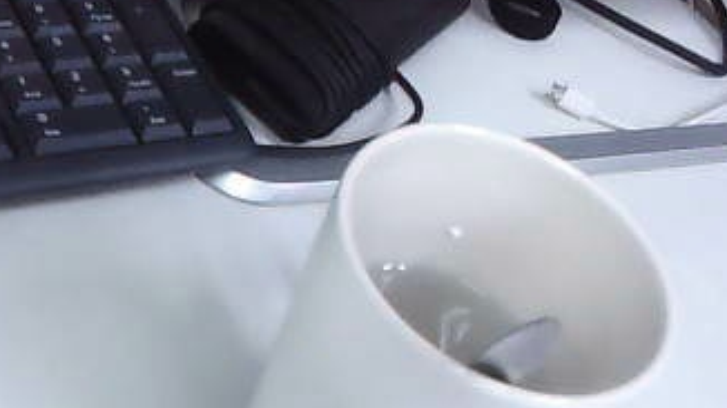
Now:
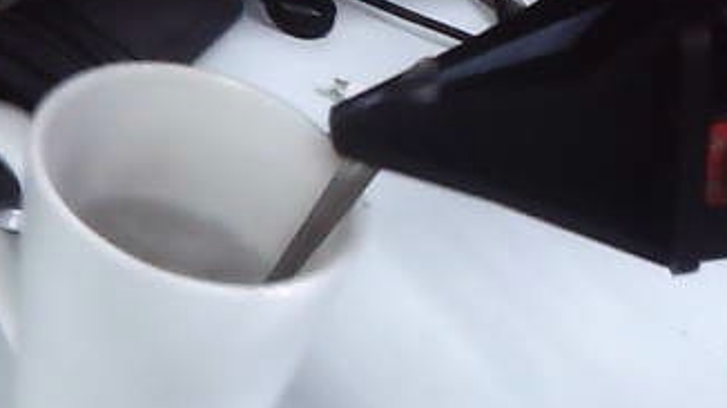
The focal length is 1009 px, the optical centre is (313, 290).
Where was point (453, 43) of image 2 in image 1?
[676, 61]
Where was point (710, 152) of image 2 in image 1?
out of view
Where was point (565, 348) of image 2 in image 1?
out of view
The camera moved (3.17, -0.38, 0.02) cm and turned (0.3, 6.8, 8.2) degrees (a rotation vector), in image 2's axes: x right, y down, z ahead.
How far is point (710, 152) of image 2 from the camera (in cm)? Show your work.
In image 1: out of view, so can't triangulate
Estimated depth ≈ 19.9 cm
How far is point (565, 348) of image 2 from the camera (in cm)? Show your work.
In image 1: out of view, so can't triangulate
Estimated depth ≈ 42.9 cm
